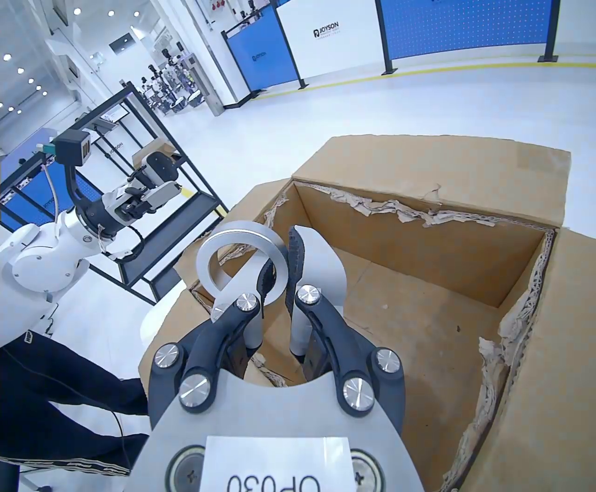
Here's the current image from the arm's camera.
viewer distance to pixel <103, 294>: 1.953 m
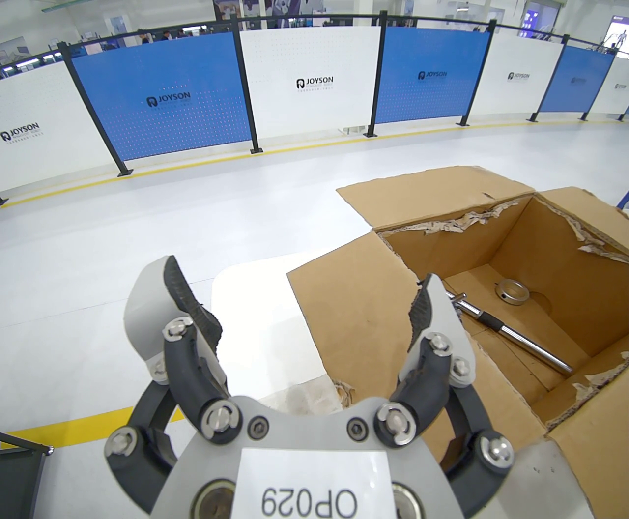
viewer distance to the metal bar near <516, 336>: 0.337 m
